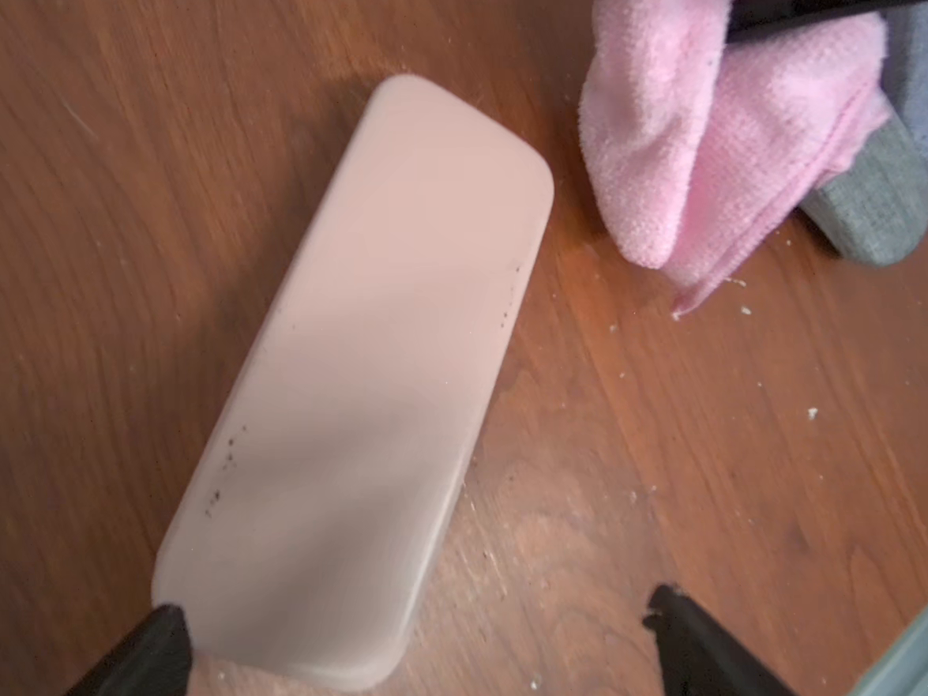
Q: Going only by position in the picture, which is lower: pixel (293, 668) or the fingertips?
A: Pixel (293, 668).
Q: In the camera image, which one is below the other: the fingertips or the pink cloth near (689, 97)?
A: The fingertips.
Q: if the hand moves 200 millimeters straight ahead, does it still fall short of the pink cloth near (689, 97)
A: No.
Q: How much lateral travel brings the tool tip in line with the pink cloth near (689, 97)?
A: Right by 72 millimeters.
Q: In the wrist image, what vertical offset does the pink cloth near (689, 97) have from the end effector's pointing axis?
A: Up by 71 millimeters.
